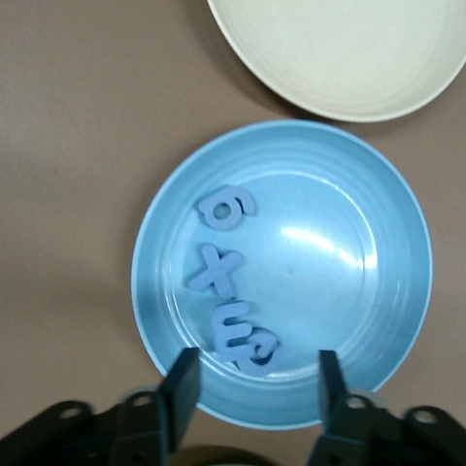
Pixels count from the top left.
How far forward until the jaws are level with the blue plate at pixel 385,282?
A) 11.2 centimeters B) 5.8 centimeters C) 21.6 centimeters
A) 11.2 centimeters
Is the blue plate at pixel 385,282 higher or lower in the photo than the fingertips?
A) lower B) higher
B) higher
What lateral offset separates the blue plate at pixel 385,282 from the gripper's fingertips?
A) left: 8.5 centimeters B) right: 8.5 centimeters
B) right: 8.5 centimeters
